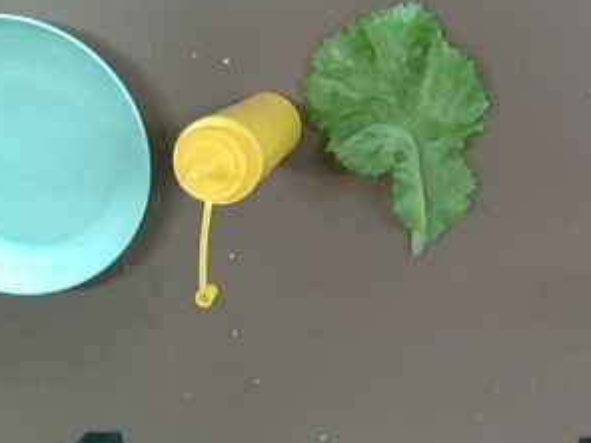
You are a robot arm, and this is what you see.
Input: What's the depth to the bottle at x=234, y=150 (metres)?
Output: 0.405 metres or so.
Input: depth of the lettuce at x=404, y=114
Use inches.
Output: 20.6 inches, roughly.
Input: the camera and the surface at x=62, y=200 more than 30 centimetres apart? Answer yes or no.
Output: Yes
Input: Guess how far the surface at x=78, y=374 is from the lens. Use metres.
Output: Looks like 0.634 metres.
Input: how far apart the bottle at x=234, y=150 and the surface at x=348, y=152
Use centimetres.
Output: About 13.2 centimetres, straight-line.
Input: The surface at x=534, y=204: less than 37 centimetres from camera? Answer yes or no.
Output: No
